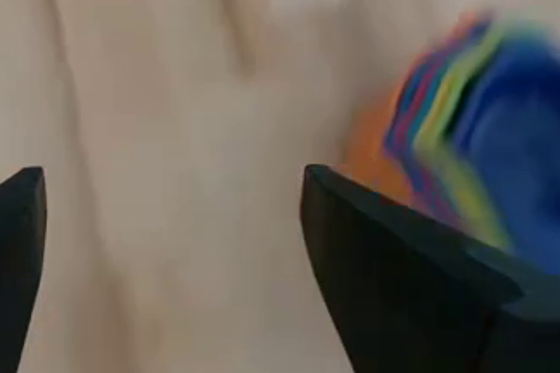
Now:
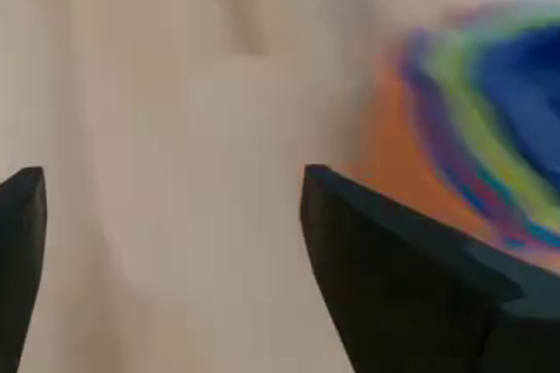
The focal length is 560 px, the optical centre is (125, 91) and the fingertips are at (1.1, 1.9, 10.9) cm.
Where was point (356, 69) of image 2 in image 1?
[349, 83]
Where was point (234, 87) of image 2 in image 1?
[230, 101]
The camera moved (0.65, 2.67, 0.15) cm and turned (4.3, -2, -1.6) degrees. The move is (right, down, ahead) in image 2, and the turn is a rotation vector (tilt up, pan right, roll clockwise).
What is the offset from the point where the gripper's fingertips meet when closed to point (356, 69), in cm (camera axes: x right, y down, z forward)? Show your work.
Same point in image 1: (349, 83)
Lens distortion: small
With the camera's turn undone = (349, 83) rotated by (-4.3, 2, 1.6) degrees = (372, 132)
Parallax in y = 132 - 69 = 63 px
Pixels from centre = 132 - 91 = 41 px
Depth = (focal length × move down - pixels from centre × move ahead) / parallax = (560 × 2.67 - 41 × 0.15) / 63 = (1495.2 - 6.15) / 63 = 1489.05 / 63 = 23.6 cm
Right of the camera = (x - centre x) × depth / focal length = (356 - 125) × 23.6 / 560 = 9.7 cm
Down from the camera = (y - centre y) × depth / focal length = (69 - 91) × 23.6 / 560 = -0.9 cm
From the fingertips = (right, down, depth) - fingertips = (9.7, -0.9, 23.6) - (1.1, 1.9, 10.9) = (8.6, -2.8, 12.7) cm
Between the fingers? no
